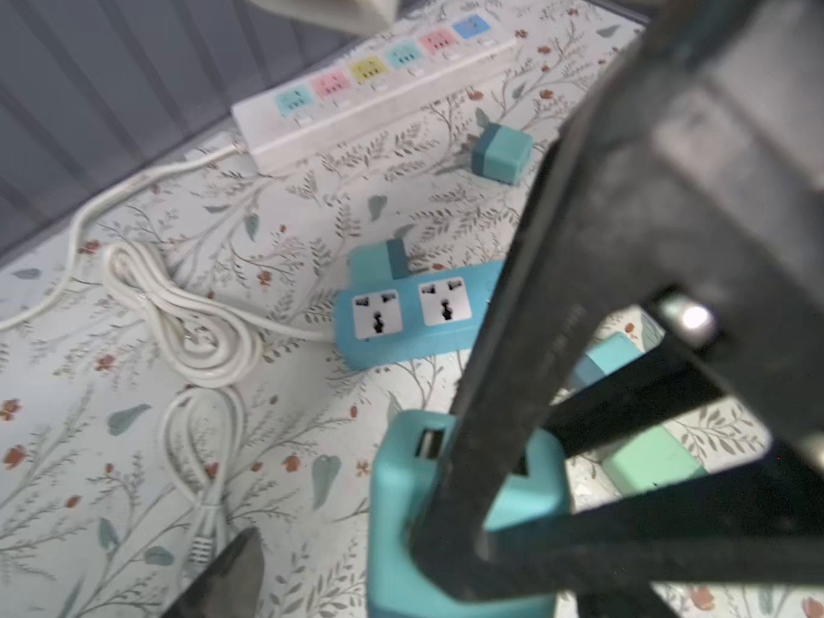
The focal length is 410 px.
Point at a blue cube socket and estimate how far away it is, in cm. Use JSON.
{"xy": [469, 27], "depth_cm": 44.5}
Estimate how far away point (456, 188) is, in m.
0.382
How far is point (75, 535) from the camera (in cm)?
27.0
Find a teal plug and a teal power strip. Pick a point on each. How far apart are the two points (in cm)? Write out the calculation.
Teal plug: pixel (501, 153), depth ≈ 36.1 cm
Teal power strip: pixel (405, 316), depth ≈ 29.2 cm
Gap across the image ≈ 15.9 cm
Depth gap = 36.1 − 29.2 = 6.9 cm
Straight-line distance = √(gap across the image² + depth gap²) = √(15.9² + 6.9²) = 17.3 cm
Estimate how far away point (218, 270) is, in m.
0.361
